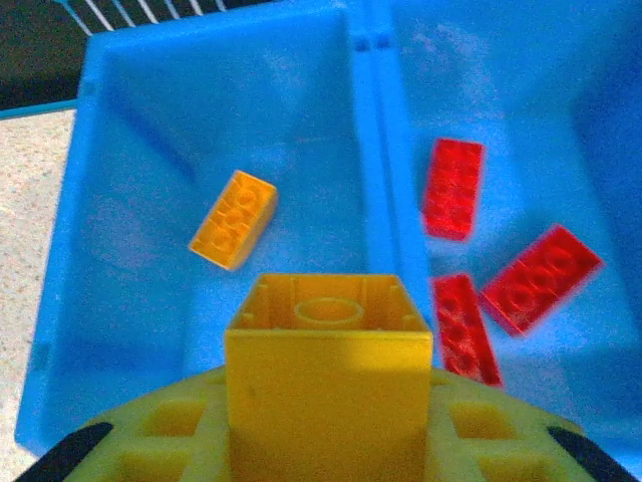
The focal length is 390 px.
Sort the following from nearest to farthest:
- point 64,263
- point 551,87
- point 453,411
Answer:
1. point 453,411
2. point 64,263
3. point 551,87

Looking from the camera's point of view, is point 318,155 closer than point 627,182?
No

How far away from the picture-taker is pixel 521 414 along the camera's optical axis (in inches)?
2.55

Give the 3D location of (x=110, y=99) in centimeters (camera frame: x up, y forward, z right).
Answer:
(7.6, 20.9, -11.3)

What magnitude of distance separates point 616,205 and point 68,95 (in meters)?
0.453

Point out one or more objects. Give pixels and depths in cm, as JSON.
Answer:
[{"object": "yellow lego", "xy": [328, 351], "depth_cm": 5.6}]

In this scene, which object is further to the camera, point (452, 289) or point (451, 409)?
point (452, 289)

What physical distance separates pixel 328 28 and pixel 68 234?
162mm

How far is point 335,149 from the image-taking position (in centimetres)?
29.1

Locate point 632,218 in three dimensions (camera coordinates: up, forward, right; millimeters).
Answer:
(13, 222, 179)

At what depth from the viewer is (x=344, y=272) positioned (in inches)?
10.30

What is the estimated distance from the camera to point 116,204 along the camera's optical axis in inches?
8.18

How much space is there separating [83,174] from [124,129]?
0.150 ft

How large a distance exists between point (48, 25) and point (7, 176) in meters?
0.132

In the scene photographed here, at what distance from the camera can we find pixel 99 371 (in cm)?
18.2

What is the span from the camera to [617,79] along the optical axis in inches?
8.71

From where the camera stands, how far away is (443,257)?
253 mm

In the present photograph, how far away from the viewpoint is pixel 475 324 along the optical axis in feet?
0.721
